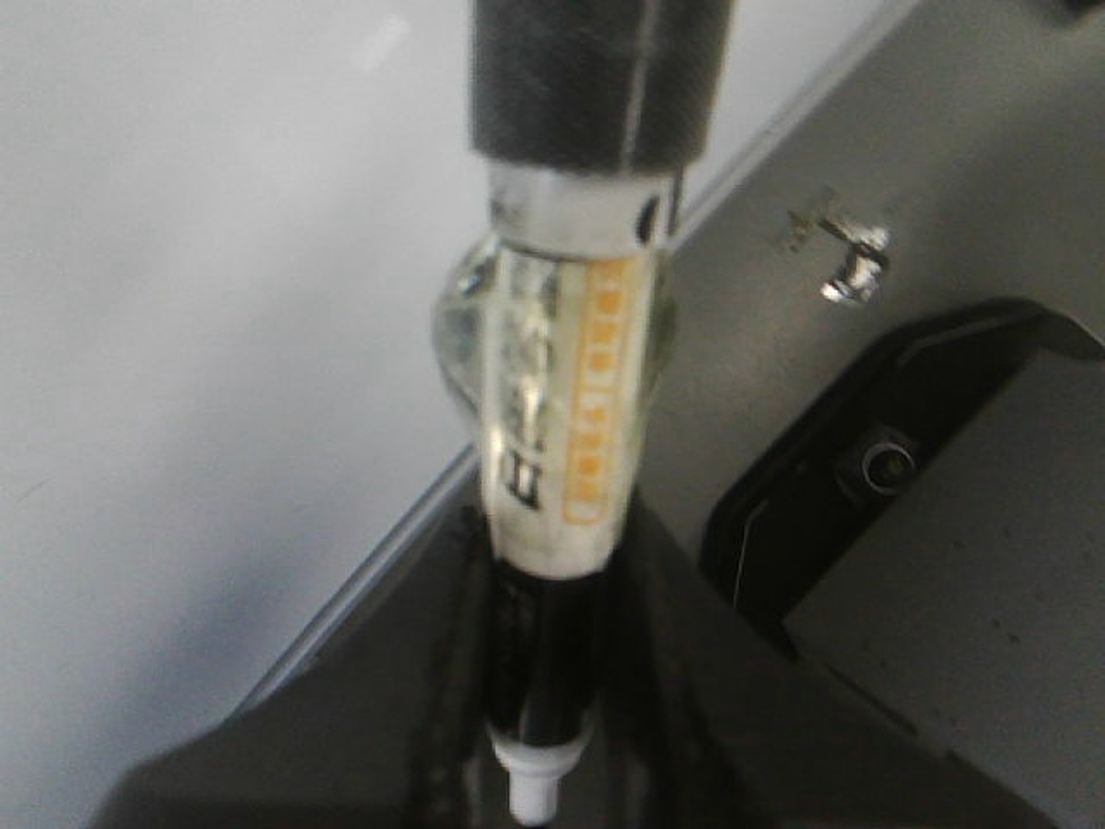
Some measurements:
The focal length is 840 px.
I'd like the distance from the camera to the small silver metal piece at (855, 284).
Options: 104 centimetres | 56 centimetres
104 centimetres
